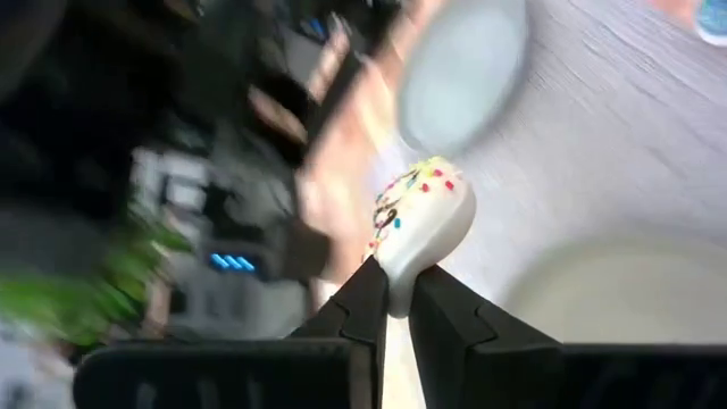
The distance between the camera and the spot at pixel column 498, row 52 comes out to 386 mm.
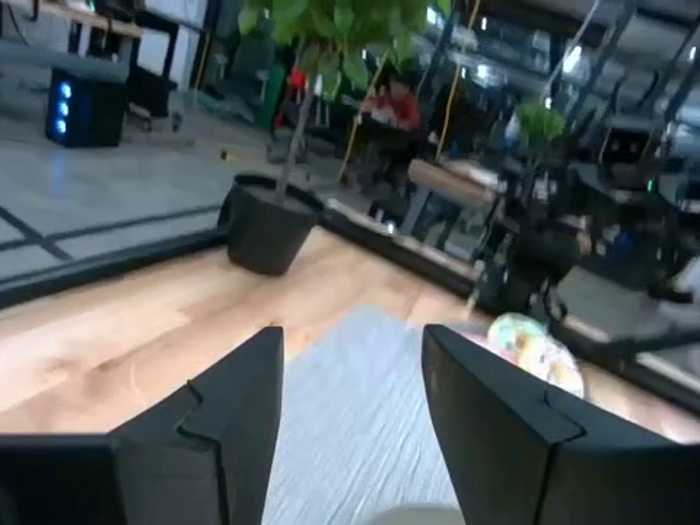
The distance between the camera and the spot at pixel column 673, row 213 comes out to 501 mm.
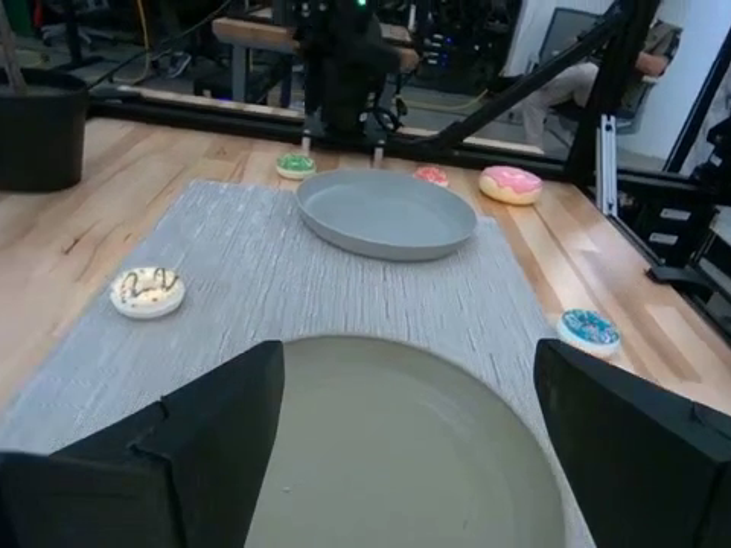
The distance between the camera and the spot at pixel column 462, row 134 comes out to 740 mm.
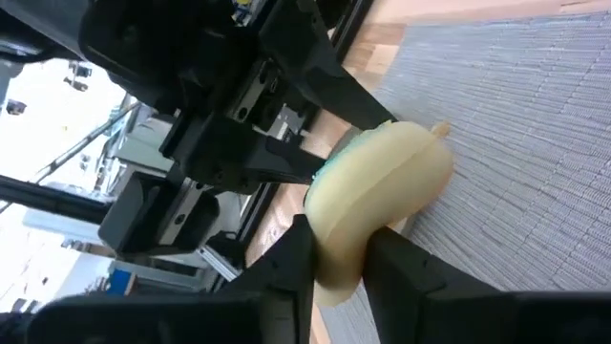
The distance between the camera and the spot at pixel column 401, row 292 comes out to 68 mm.
